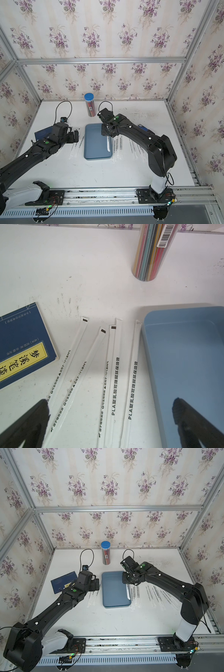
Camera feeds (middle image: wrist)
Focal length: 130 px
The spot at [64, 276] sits 0.303 meters from the camera.
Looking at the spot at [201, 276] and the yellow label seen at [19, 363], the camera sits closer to the yellow label seen at [19, 363].
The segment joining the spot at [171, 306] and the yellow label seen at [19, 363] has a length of 0.326 meters.
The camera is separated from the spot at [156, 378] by 0.231 meters.
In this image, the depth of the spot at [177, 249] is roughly 0.354 meters.
